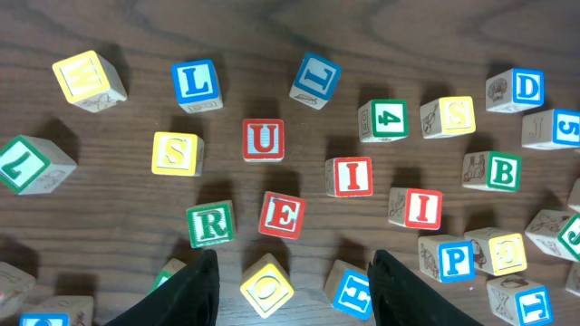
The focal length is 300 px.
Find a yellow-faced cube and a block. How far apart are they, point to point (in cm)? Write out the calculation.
Yellow-faced cube: pixel (178, 148), depth ~ 20.9 cm
Block: pixel (319, 71), depth ~ 22.5 cm
Difference across the image ~ 11.8 cm
Depth difference = 22.5 - 20.9 = 1.6 cm
Total distance = sqrt(difference across the image**2 + depth difference**2) = sqrt(11.8**2 + 1.6**2) = 11.9 cm
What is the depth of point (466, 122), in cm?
23.8
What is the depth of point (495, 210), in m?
0.269
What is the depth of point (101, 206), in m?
0.229
